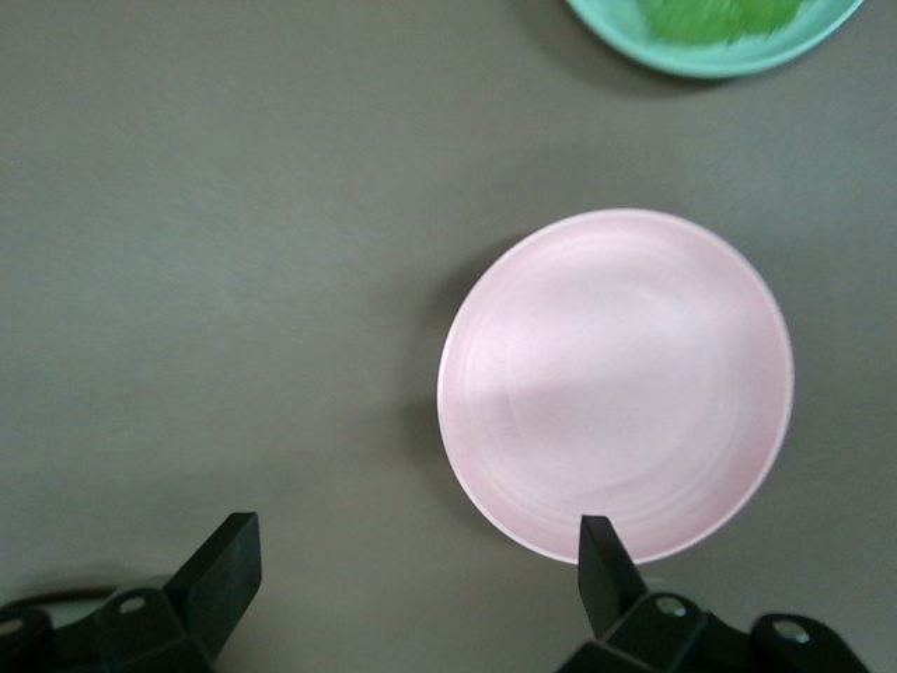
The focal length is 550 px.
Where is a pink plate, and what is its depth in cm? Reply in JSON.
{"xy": [618, 372], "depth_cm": 32.4}
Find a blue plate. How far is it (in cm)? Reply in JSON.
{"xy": [736, 56], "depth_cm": 30.1}
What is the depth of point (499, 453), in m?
0.318
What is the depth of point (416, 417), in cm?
32.7
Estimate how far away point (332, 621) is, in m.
0.339
